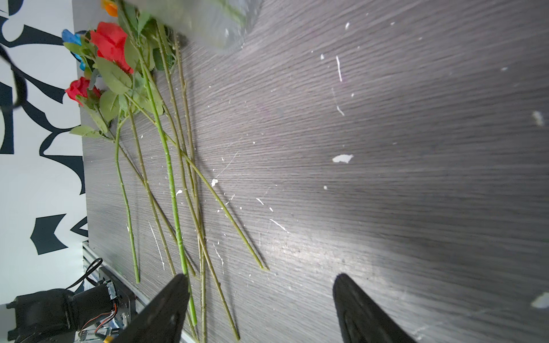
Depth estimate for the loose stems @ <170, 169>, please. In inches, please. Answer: ~9.8 in
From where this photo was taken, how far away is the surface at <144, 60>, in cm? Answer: ~25.0 cm
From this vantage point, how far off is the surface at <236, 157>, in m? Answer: ~0.193 m
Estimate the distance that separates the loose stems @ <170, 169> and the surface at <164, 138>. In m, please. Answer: ~0.041 m
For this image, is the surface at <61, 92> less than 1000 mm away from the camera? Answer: yes
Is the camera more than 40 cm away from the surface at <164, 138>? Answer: no
